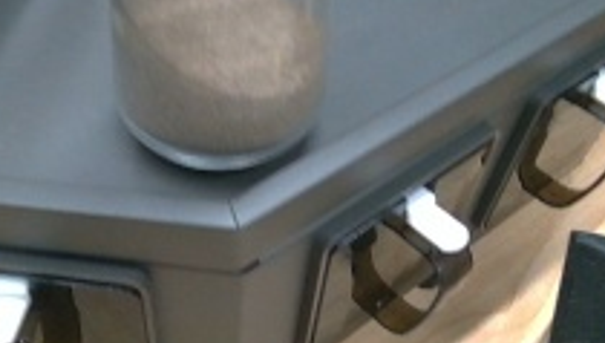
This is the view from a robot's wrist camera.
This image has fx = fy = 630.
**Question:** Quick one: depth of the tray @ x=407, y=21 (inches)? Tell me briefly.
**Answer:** Seen from the camera, the tray @ x=407, y=21 lies at a depth of 9.9 in.

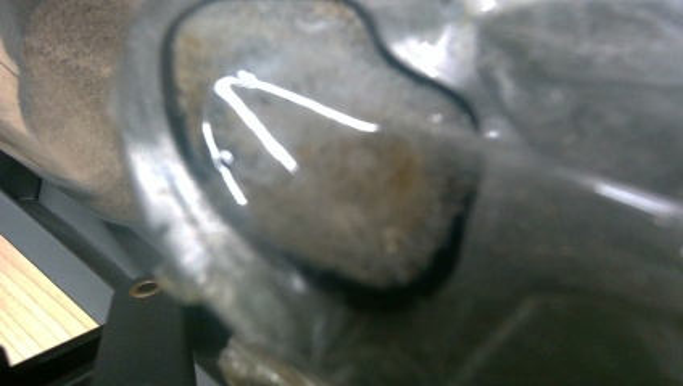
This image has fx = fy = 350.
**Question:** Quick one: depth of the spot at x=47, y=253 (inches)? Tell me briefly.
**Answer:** Seen from the camera, the spot at x=47, y=253 lies at a depth of 4.6 in.

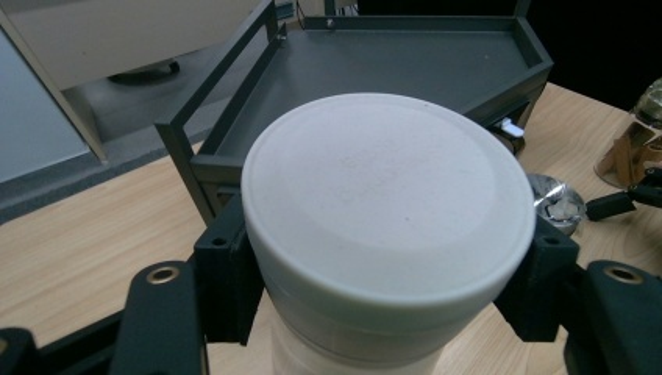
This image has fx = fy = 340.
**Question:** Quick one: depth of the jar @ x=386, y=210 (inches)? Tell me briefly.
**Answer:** Seen from the camera, the jar @ x=386, y=210 lies at a depth of 2.6 in.

